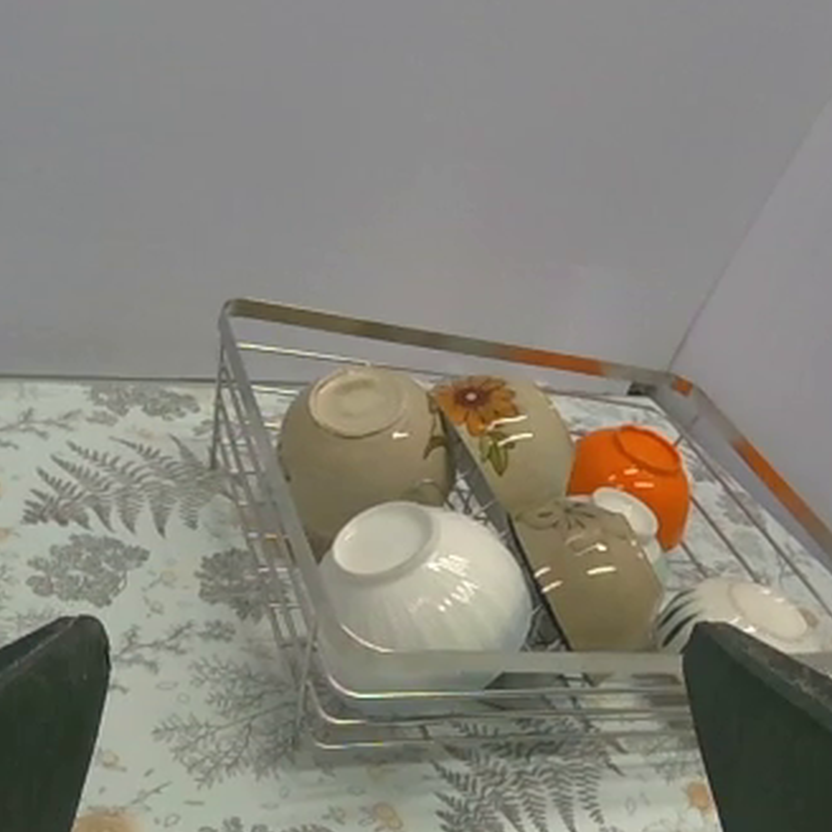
Question: Current distance from fingertips to the white bowl at column 419, row 577?
Options: 10 cm | 14 cm | 21 cm | 32 cm
Answer: 32 cm

